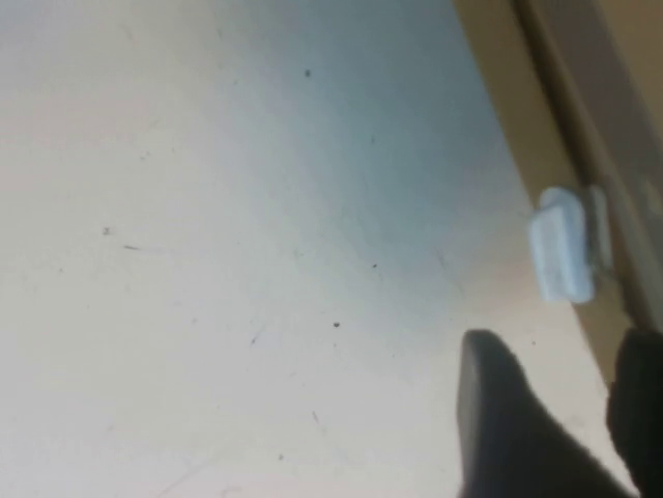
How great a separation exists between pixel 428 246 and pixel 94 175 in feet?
0.559

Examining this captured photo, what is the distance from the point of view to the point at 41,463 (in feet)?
0.794

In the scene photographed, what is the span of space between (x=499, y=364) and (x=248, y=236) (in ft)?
0.665

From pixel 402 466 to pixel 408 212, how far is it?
0.425ft

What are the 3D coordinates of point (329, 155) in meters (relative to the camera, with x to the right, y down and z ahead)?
(0.003, -0.051, 0.315)

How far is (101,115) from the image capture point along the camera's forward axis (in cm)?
26.8

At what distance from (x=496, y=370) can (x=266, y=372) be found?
201 mm

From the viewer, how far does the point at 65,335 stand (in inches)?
9.90

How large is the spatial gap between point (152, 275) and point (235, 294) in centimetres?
3.8

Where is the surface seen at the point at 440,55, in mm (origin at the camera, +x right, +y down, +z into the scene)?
(66, -113, 354)

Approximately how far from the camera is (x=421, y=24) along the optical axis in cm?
35.0

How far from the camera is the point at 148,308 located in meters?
0.267

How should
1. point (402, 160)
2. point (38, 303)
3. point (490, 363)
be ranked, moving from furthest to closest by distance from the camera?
point (402, 160) → point (38, 303) → point (490, 363)

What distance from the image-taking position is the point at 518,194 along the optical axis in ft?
1.211

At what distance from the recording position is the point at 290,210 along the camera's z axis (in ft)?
0.989

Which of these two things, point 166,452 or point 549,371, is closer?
point 166,452

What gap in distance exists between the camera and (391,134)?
333 millimetres

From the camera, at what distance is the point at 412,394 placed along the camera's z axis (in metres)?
0.320

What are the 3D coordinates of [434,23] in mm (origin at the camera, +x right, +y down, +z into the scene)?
(63, -131, 354)

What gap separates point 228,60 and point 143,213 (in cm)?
8.5

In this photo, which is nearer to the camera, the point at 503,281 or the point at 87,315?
the point at 87,315

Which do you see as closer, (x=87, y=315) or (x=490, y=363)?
(x=490, y=363)

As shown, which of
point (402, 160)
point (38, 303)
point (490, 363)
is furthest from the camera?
point (402, 160)
